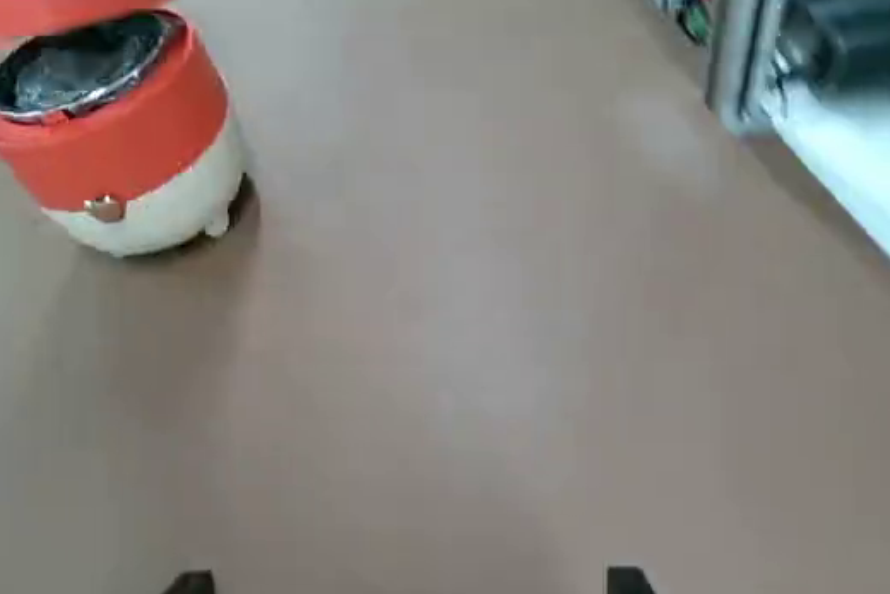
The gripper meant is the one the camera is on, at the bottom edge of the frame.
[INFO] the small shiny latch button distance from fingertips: 439 mm
